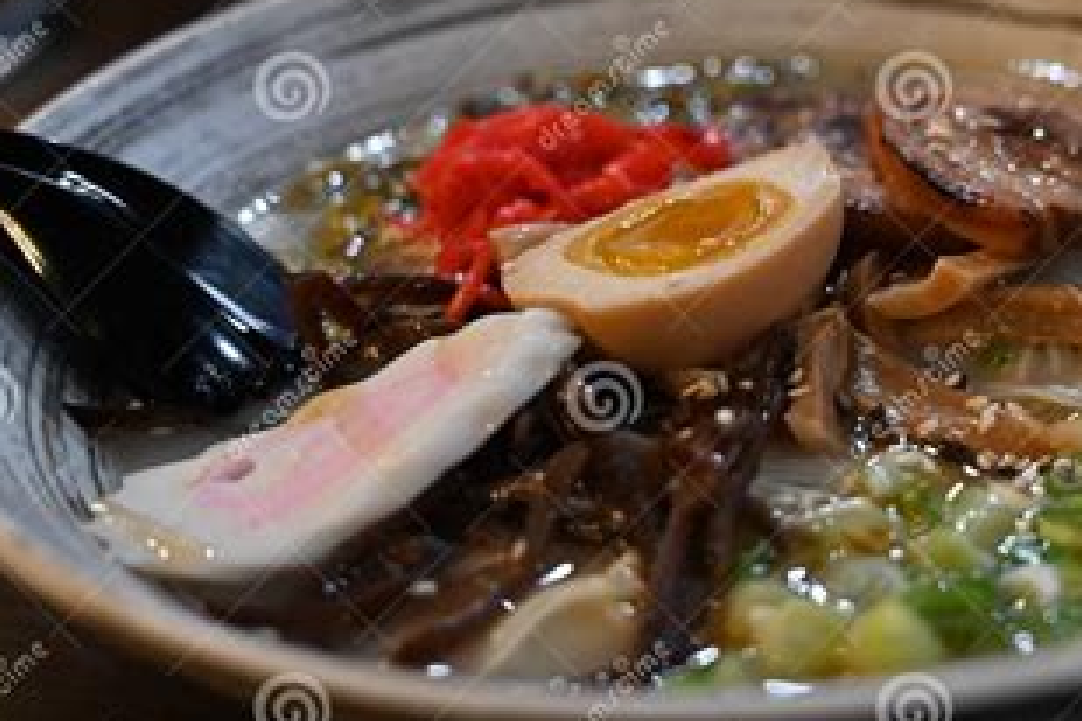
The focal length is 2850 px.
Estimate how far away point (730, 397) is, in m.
0.44
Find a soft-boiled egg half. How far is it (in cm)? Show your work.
Position in the image: (691, 260)
Endpoints: (519, 306), (838, 211)
Size in the image = sqrt((838 - 519)**2 + (306 - 211)**2) = 333 px
Actual size ~ 5.3 cm
Distance from the camera = focal length * actual size / size in the image = 2850 * 5.3 / 333 = 45.4 cm
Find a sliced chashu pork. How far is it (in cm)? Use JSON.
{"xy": [1038, 169], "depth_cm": 50.2}
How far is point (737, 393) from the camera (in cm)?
44.0
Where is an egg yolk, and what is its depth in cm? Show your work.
Position in the image: (681, 229)
Endpoints: (572, 260), (793, 201)
Size in the image = sqrt((793 - 572)**2 + (260 - 201)**2) = 229 px
Actual size ~ 3.7 cm
Distance from the camera = focal length * actual size / size in the image = 2850 * 3.7 / 229 = 46.0 cm
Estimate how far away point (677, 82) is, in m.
0.58
